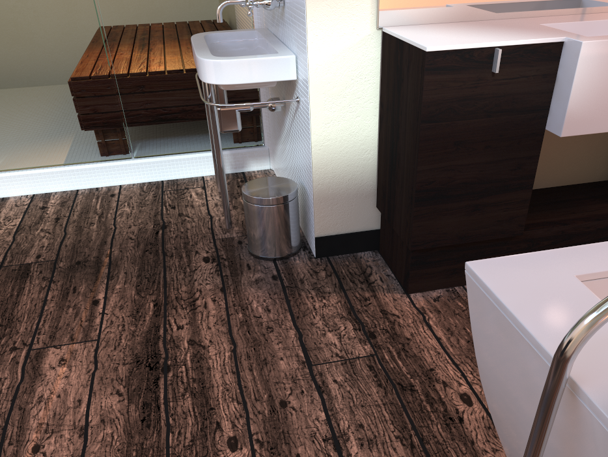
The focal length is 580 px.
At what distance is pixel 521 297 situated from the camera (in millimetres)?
858

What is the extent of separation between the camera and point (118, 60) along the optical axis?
2767 mm

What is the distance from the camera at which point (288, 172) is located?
2637 millimetres

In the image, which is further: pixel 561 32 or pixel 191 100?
pixel 191 100

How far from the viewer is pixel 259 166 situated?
3.15m

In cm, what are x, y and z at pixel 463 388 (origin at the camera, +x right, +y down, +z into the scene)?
(46, 46, 163)

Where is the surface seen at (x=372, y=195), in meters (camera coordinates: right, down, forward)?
(0.26, -0.13, 2.21)

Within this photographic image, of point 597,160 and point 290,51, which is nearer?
point 290,51

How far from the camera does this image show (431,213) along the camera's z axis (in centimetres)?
185

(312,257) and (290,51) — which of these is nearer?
(290,51)

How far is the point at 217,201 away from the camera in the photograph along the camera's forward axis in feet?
9.25

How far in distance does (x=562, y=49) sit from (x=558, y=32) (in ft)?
0.28

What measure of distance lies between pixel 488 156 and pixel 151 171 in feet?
6.08

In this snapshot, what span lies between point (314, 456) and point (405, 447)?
0.24 meters

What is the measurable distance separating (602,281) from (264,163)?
7.77ft

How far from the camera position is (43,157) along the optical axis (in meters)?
2.91

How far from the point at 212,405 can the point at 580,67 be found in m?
1.39

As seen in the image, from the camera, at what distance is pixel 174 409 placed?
1605 millimetres

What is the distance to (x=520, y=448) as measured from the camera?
1.04m

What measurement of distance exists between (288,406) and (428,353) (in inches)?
18.7

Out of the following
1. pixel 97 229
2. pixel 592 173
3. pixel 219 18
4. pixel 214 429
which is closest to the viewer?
pixel 214 429

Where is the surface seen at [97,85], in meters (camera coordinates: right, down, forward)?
(-0.98, -0.68, 2.80)

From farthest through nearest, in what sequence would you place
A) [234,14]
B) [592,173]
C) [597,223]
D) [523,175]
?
[234,14] > [592,173] > [597,223] > [523,175]
